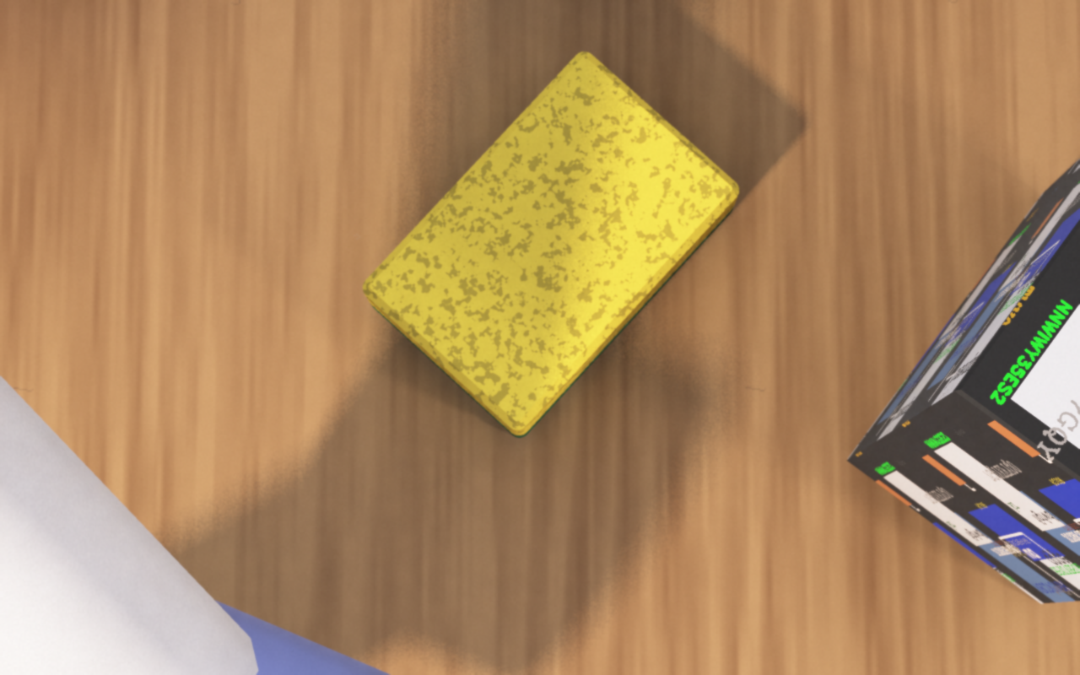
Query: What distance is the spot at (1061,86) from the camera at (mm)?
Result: Seen from the camera, the spot at (1061,86) lies at a depth of 611 millimeters.
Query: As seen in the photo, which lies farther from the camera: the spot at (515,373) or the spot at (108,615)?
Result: When the spot at (515,373) and the spot at (108,615) are compared by camera distance, the farther is the spot at (515,373).
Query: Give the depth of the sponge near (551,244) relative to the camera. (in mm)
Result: The estimated depth of the sponge near (551,244) from the camera is 581 millimeters.
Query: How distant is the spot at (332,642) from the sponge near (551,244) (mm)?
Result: The real-world distance between the sponge near (551,244) and the spot at (332,642) is approximately 121 millimeters.
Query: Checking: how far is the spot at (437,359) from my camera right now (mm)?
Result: The camera sees the spot at (437,359) at a depth of 579 millimeters.
